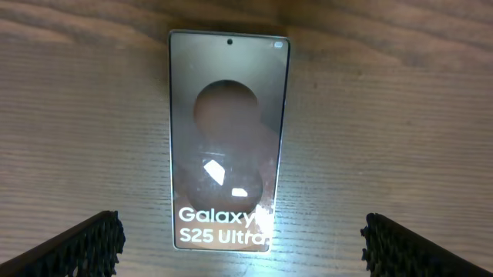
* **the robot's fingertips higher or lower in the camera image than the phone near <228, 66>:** lower
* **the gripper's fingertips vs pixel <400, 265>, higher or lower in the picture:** higher
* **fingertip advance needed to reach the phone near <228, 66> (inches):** 4
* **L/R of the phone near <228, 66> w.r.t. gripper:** left
